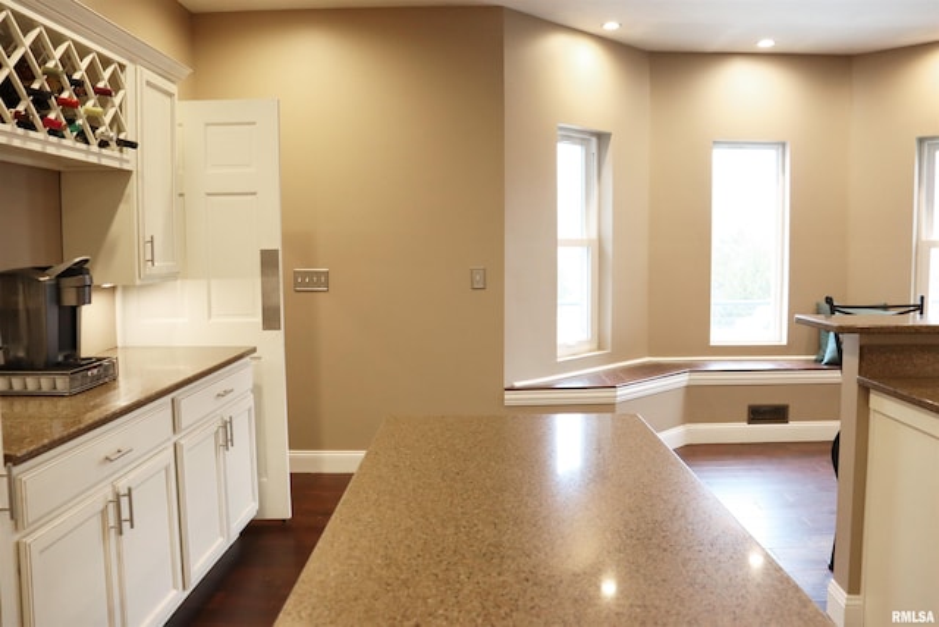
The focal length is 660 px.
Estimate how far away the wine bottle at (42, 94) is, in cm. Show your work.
Edge pixels: (27, 93), (53, 94)
Real span ≈ 8.1 cm
Span in pixels = √((53 - 27)² + (94 - 93)²) = 26 px
Distance from the camera = focal length · real span / span in pixels = 660 · 8.1 / 26 = 205.6 cm
